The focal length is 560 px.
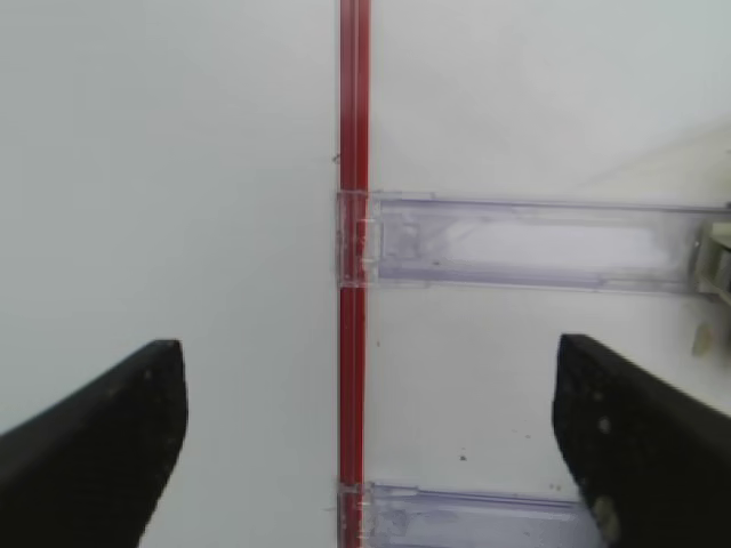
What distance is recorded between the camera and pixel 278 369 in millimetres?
246

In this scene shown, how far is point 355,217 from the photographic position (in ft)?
0.719

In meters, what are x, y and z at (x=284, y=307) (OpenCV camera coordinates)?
(-0.035, 0.025, 0.236)

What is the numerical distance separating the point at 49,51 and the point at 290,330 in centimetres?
14.1

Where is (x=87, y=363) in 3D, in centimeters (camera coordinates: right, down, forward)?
(-12.6, 5.2, 25.5)

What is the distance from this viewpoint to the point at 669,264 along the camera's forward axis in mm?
214

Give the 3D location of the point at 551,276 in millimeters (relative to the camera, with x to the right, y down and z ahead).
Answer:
(72, 11, 220)

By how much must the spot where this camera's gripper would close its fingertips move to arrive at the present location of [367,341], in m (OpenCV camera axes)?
(-0.001, 0.012, 0.116)

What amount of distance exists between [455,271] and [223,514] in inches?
6.68

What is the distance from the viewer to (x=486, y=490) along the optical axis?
0.257 m

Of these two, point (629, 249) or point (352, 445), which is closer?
point (629, 249)

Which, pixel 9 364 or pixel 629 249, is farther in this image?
pixel 9 364

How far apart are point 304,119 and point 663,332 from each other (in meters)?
0.163

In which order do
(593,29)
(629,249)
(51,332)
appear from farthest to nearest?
(51,332), (629,249), (593,29)

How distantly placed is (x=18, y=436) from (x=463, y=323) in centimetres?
17.5

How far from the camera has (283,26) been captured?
19.8 cm

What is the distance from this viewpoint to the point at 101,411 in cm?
8.7

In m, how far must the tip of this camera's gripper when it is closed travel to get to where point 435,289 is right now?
0.109

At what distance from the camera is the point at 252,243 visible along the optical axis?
0.227 metres

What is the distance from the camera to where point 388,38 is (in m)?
0.196

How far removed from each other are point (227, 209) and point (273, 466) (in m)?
0.125

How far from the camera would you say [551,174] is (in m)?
0.207

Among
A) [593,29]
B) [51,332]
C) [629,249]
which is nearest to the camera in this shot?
[593,29]

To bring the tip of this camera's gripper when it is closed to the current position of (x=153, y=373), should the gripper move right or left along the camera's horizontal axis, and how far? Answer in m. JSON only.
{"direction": "left", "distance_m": 0.040}

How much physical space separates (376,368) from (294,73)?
12.5cm

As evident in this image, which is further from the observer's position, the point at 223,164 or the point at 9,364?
the point at 9,364

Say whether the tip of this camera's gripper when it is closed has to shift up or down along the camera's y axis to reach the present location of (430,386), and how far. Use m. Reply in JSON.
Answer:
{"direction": "down", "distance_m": 0.032}
